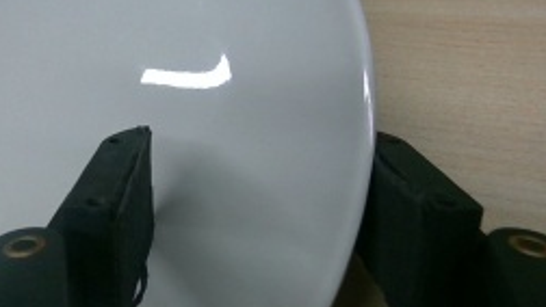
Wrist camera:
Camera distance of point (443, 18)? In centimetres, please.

Its depth is about 13.7 centimetres.

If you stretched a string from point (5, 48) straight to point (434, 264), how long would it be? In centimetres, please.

It's about 15.1 centimetres.

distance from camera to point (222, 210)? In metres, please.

Depth: 0.095 metres.

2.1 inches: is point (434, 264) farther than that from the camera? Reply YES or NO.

YES

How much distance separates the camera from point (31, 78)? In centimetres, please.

Approximately 15.0 centimetres.

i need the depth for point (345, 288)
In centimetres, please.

Around 10.8 centimetres.

